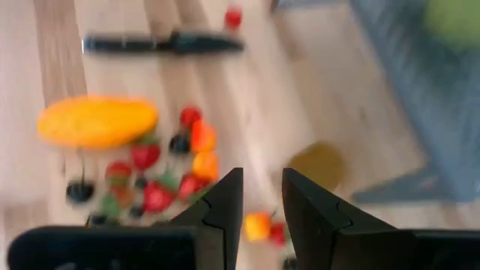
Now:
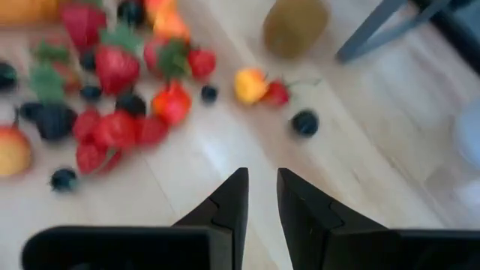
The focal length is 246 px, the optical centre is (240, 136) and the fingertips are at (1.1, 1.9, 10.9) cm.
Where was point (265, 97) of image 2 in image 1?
[271, 235]
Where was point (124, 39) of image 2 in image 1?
[167, 180]
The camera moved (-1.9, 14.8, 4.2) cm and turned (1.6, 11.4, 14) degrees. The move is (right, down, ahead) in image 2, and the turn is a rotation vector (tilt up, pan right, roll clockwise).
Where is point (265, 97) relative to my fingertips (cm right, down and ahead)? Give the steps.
In image 1: (271, 235)
Lens distortion: small
Without the rotation = (271, 235) rotated by (-1.6, -11.4, -14) degrees = (246, 237)
Shift in y = 237 − 97 = 140 px
Pixels from centre = 237 − 136 = 101 px
Depth = (focal length × move down − pixels from centre × move ahead) ÷ shift = (246 × 14.8 − 101 × 4.2) ÷ 140 = (3640.8 − 424.2) ÷ 140 = 3216.6 ÷ 140 = 23.0 cm
Right of the camera = (x − centre x) × depth ÷ focal length = (265 − 240) × 23.0 ÷ 246 = 2.3 cm
Down from the camera = (y − centre y) × depth ÷ focal length = (97 − 136) × 23.0 ÷ 246 = -3.6 cm
Offset = (right, down, depth) − fingertips = (2.3, -3.6, 23.0) − (1.1, 1.9, 10.9) = (1.2, -5.5, 12.1) cm
If I closed now, would that point be between the fingertips? no
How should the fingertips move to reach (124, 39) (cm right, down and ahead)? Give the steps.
In image 1: (167, 180)
Lens distortion: small
Without the rotation = (167, 180) rotated by (-1.6, -11.4, -14) degrees = (125, 215)
Shift in y = 215 − 39 = 176 px
Pixels from centre = 215 − 136 = 79 px
Depth = (focal length × move down − pixels from centre × move ahead) ÷ shift = (246 × 14.8 − 79 × 4.2) ÷ 176 = (3640.8 − 331.8) ÷ 176 = 3309 ÷ 176 = 18.8 cm
Right of the camera ≈ -9.0 cm
Down from the camera ≈ -7.5 cm
Offset = (right, down, depth) − fingertips = (-9.0, -7.5, 18.8) − (1.1, 1.9, 10.9) = (-10.1, -9.4, 7.9) cm
If I closed now, would that point be between the fingertips? no
